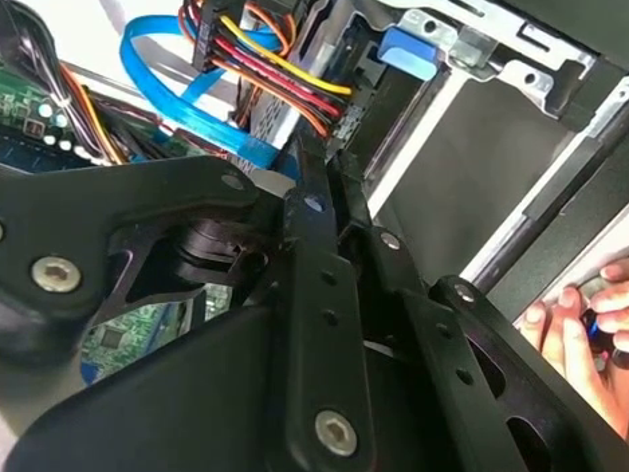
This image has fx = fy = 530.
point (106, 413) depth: 63 mm.
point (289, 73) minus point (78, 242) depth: 78 mm.
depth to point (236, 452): 67 mm.
